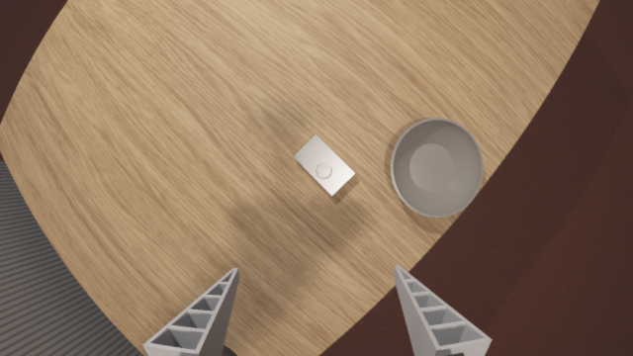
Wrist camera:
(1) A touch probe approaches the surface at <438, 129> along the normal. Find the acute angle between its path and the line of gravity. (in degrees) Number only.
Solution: 48
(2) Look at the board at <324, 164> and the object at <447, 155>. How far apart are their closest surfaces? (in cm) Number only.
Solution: 4.3
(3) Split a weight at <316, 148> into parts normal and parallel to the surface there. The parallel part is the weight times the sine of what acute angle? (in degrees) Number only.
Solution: 0
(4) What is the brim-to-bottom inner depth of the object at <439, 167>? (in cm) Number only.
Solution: 2.8
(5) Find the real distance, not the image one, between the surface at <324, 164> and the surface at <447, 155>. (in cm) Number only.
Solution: 15.4
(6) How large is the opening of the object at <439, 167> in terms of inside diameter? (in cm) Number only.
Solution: 11.0
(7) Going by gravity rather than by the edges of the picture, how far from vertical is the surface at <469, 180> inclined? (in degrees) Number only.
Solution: 42
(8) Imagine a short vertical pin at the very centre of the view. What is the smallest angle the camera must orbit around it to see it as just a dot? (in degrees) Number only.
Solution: 5
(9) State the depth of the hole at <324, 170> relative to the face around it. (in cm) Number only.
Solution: 1.0
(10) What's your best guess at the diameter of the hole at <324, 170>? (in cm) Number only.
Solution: 1.9
